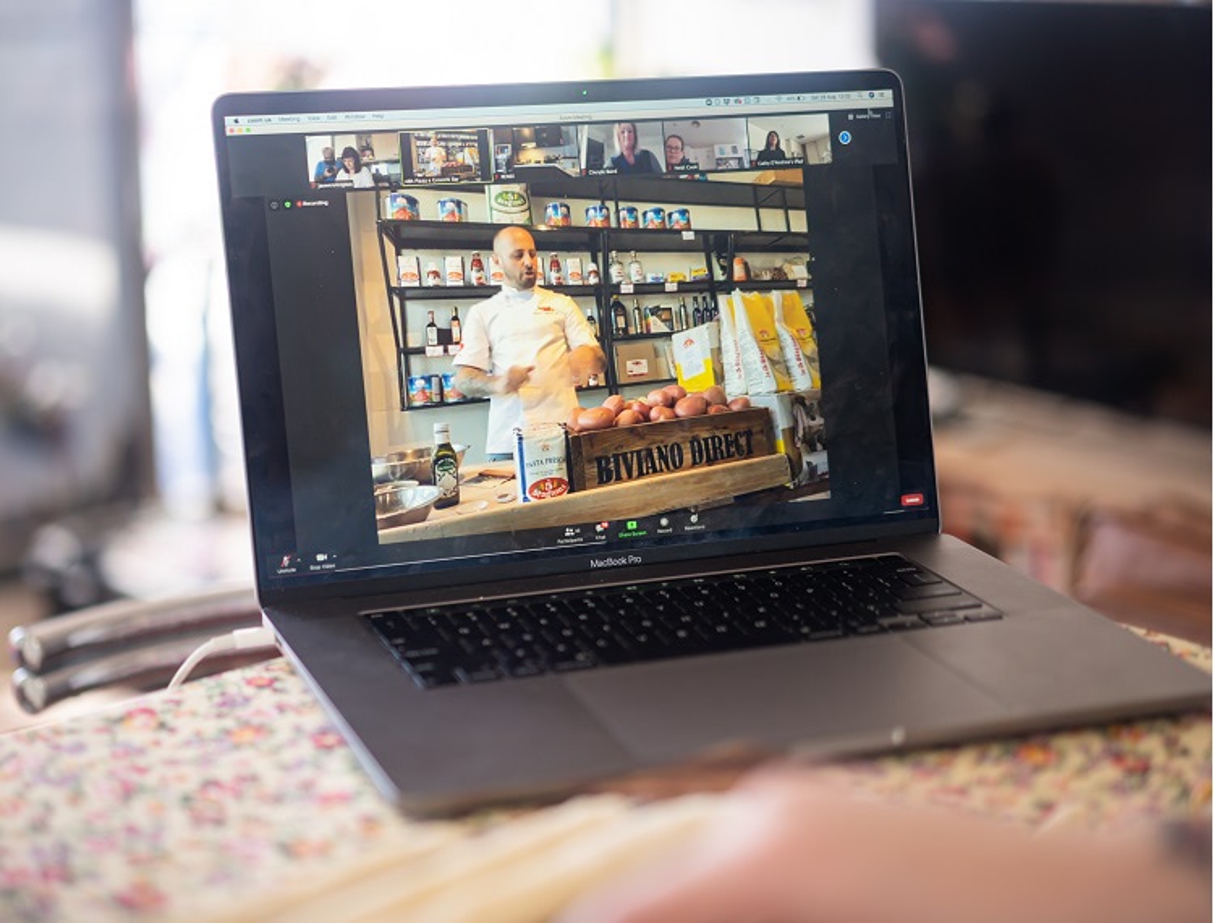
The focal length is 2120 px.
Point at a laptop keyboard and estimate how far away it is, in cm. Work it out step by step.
Position in the image: (670, 619)
Endpoints: (389, 648), (996, 609)
Span in the image = √((996 − 389)² + (648 − 609)²) = 608 px
Real span ≈ 27.0 cm
Distance = focal length × real span / span in the image = 2120 × 27.0 / 608 = 94.1 cm
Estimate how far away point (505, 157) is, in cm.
101.5
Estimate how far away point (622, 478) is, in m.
1.014
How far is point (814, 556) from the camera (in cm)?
102.6
